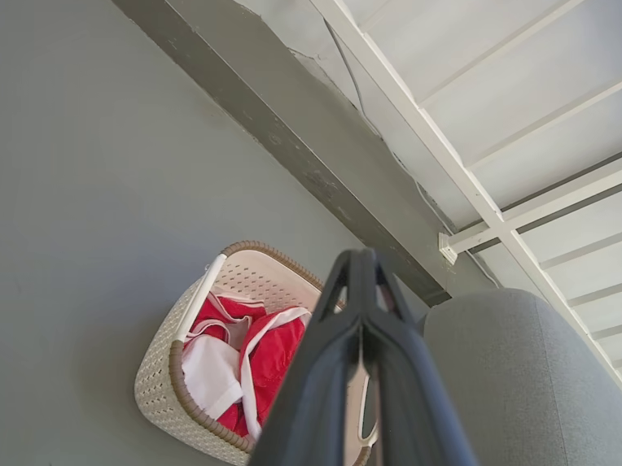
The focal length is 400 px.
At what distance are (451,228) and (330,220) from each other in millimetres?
488

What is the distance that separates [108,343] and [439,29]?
3.156 feet

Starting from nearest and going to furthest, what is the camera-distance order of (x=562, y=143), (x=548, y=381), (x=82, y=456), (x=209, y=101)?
1. (x=82, y=456)
2. (x=548, y=381)
3. (x=209, y=101)
4. (x=562, y=143)

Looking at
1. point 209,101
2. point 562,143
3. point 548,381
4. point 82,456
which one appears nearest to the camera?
point 82,456

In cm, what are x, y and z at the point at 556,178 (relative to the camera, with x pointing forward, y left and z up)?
(109.8, -71.7, 16.1)

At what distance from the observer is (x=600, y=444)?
515 millimetres

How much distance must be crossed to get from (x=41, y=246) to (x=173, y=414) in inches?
9.72

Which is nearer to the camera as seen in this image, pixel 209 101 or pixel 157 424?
pixel 157 424

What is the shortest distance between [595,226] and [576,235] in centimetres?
6.0

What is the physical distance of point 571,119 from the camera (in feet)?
3.201

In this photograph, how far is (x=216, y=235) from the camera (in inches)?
25.67

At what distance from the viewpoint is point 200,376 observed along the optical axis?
1.591ft

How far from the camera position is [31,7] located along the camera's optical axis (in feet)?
1.944

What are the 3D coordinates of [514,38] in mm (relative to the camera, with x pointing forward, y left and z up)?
(710, -380, 366)

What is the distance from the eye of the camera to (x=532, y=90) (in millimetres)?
971

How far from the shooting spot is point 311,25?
3.109 feet

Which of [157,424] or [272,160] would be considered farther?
[272,160]

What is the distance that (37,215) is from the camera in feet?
1.585

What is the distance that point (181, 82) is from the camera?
74.7cm

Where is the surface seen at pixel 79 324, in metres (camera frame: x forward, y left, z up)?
(0.464, 0.261, -0.104)

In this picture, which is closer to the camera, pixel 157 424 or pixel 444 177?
pixel 157 424

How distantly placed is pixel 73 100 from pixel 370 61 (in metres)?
0.526

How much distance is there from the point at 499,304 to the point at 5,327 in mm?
706
